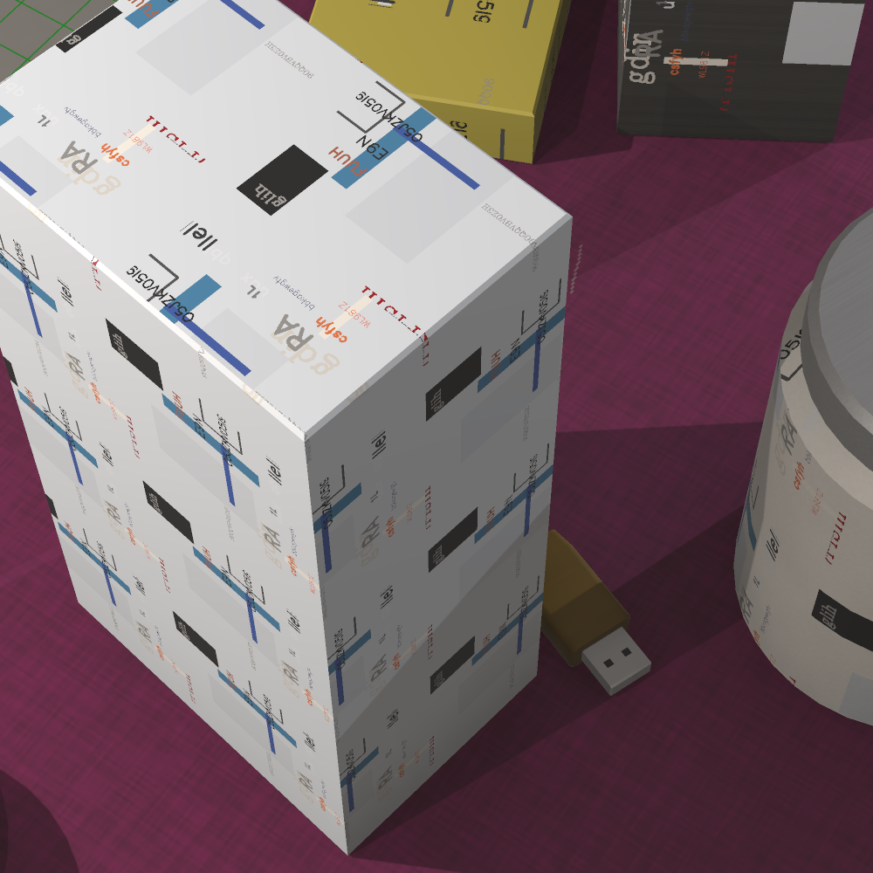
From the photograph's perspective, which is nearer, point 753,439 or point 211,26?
point 211,26

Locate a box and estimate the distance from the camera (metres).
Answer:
(285, 387), 0.345 metres

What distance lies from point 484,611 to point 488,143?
0.604 feet

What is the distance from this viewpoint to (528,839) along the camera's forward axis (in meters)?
0.491

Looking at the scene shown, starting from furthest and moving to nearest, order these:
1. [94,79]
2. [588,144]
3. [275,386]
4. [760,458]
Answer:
[588,144] → [760,458] → [94,79] → [275,386]

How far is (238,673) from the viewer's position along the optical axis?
457mm

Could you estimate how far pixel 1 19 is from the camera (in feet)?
5.836

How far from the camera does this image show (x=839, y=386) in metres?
0.424

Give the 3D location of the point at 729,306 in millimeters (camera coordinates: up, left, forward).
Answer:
(35, -79, 573)

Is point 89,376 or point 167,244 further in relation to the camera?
point 89,376

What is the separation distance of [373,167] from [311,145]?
1.2cm

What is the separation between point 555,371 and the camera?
0.402 m

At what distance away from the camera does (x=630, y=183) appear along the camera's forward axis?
23.46 inches

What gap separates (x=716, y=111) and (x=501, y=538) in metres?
0.204

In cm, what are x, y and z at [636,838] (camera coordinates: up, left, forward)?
(-9.3, -4.6, 49.1)

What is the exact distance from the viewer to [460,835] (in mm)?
491

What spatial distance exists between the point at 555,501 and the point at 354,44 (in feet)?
0.487

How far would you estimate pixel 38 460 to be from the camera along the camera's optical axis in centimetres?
46.6
